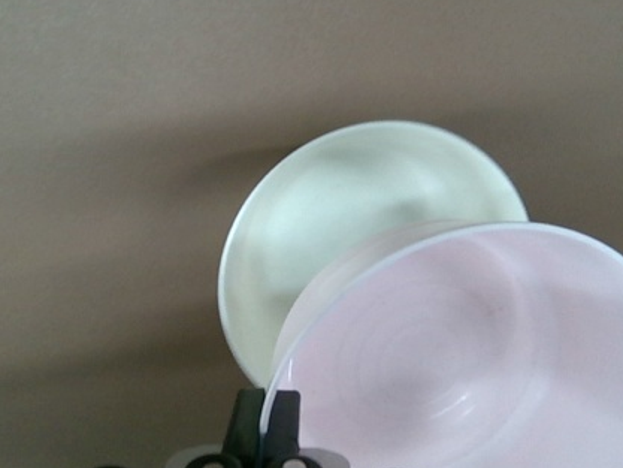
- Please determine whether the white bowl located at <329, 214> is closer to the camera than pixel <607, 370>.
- No
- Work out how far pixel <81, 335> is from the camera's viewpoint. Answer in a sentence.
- Measured from the camera, pixel <81, 335> is 0.250 m away.
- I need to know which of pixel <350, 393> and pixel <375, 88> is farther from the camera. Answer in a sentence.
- Comparing how far pixel <350, 393> and pixel <375, 88> are from the camera, the farther is pixel <375, 88>.
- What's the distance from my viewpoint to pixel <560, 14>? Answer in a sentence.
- From the viewpoint of this photo, pixel <560, 14> is 0.243 m away.
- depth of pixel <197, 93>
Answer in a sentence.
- Pixel <197, 93> has a depth from the camera of 0.229 m.
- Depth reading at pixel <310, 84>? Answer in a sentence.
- From where the picture was taken, pixel <310, 84> is about 0.235 m away.
